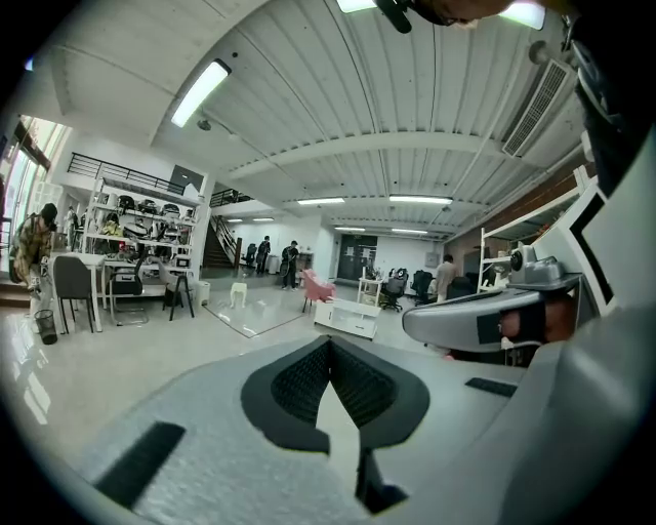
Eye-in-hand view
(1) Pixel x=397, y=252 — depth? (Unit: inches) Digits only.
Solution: 202.1
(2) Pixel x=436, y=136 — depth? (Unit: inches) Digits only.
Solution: 54.9
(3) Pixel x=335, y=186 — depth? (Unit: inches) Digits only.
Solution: 135.6
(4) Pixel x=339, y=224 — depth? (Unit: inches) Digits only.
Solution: 223.4
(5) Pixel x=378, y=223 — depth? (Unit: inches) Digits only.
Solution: 206.6
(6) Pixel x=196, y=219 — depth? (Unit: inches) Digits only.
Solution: 95.9
